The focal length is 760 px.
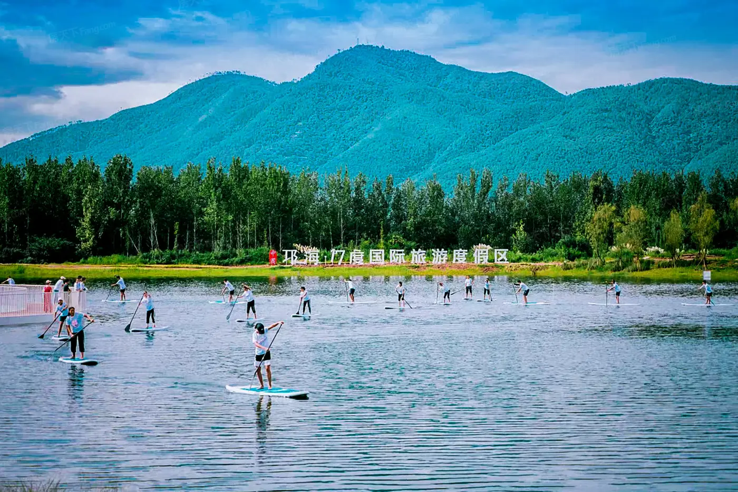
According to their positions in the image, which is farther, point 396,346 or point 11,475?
point 396,346

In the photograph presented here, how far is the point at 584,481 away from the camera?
1609 centimetres

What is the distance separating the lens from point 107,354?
33.8 meters

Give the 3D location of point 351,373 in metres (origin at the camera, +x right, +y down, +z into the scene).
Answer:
(-0.66, 4.91, 29.44)

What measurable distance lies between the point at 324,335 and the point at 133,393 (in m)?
16.8

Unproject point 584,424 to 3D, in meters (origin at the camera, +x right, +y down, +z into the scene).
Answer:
(5.90, 4.88, 20.88)

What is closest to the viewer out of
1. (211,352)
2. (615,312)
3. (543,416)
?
(543,416)

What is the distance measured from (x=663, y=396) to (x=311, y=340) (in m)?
19.0

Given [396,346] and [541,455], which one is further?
[396,346]

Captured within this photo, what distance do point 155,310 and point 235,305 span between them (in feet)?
20.3

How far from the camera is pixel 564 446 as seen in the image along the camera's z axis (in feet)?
61.5

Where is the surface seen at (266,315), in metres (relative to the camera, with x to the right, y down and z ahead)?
(-6.95, 4.72, 51.66)

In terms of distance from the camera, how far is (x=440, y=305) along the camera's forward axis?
201 feet

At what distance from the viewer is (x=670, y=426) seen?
20.7 meters

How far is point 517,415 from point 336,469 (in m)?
7.13

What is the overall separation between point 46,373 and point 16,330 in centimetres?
1536

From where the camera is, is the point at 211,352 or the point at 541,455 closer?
the point at 541,455

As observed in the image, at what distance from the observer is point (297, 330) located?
43.3m

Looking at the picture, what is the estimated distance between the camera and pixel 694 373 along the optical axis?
2900 cm

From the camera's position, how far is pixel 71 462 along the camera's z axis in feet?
56.5

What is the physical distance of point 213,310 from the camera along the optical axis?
181ft

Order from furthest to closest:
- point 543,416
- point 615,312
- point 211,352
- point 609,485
point 615,312 → point 211,352 → point 543,416 → point 609,485

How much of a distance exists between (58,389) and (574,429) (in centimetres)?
1679
